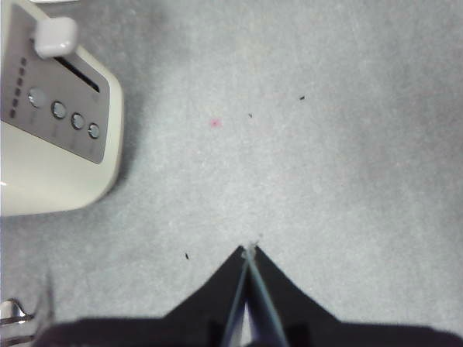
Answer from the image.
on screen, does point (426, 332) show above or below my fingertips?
below
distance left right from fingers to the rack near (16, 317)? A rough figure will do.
22 centimeters to the left
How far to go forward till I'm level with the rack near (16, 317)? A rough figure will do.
15 centimeters
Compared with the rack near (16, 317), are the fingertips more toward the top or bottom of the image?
top
